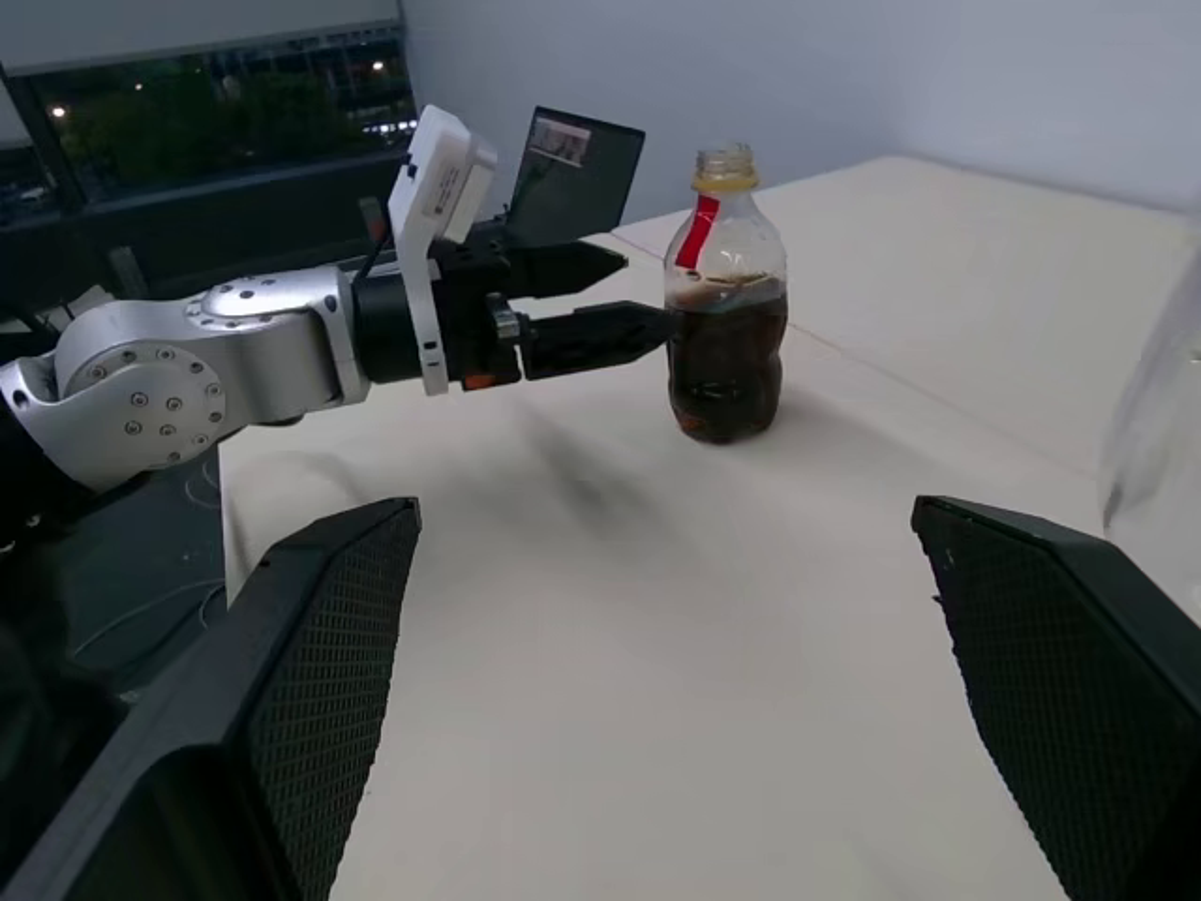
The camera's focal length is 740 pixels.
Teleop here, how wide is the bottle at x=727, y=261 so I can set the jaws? 6.1 centimetres
